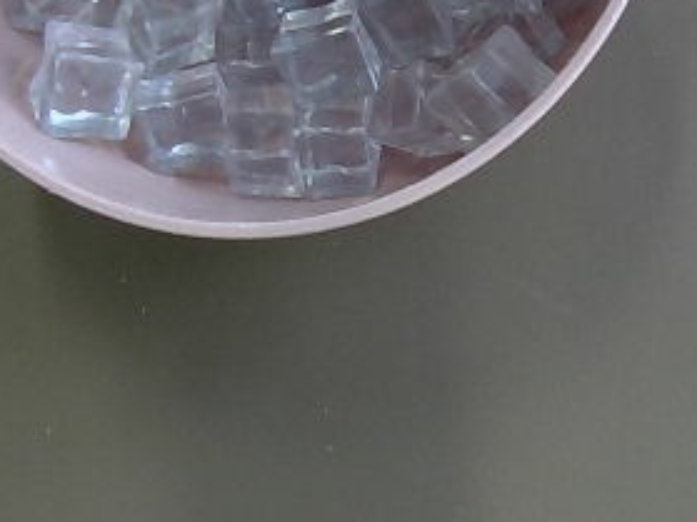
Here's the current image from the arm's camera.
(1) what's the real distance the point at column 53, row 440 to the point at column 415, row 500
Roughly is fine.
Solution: About 12 cm
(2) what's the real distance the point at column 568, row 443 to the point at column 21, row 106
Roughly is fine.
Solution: About 18 cm
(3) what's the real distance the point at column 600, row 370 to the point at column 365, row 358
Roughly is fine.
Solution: About 7 cm
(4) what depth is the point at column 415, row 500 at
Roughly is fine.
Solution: About 36 cm
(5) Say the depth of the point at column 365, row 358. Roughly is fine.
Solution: About 36 cm
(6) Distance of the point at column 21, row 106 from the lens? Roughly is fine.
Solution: About 32 cm
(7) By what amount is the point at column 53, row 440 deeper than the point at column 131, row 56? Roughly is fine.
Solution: About 6 cm
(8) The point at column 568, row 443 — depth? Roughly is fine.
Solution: About 35 cm
